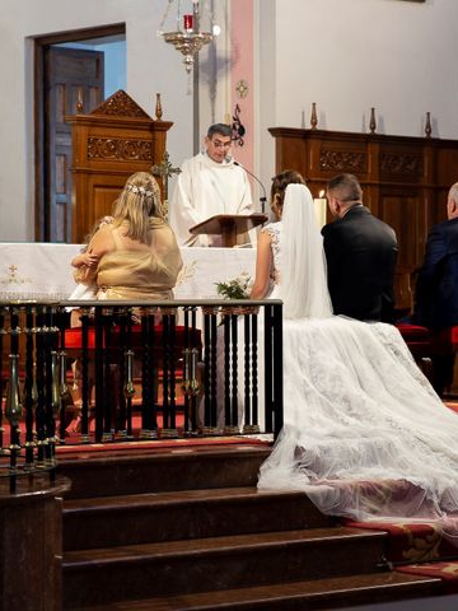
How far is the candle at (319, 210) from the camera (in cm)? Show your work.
Edge pixels: (319, 190), (323, 226)
Actual size ≈ 25.3 cm
Size in the image = √((323 − 319)² + (226 − 190)²) = 36 px
Focal length ≈ 1470 px
Distance = focal length × actual size ÷ size in the image = 1470 × 25.3 ÷ 36 = 1033.1 cm
